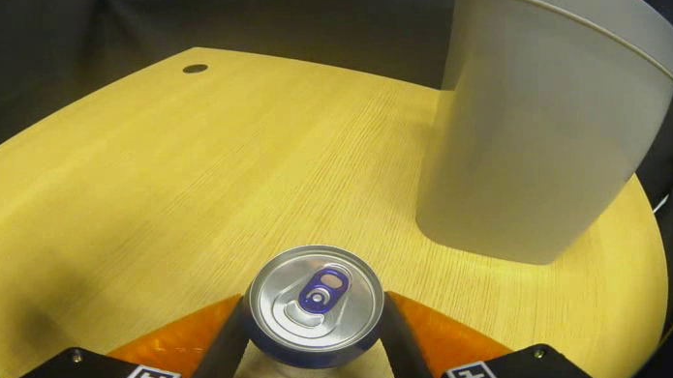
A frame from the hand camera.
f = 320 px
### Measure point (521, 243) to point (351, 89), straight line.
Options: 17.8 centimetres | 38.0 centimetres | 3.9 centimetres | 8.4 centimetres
38.0 centimetres

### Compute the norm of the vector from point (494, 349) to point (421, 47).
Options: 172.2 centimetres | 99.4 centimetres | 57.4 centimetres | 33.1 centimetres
57.4 centimetres

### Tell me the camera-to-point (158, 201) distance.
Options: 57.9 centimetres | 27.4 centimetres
27.4 centimetres

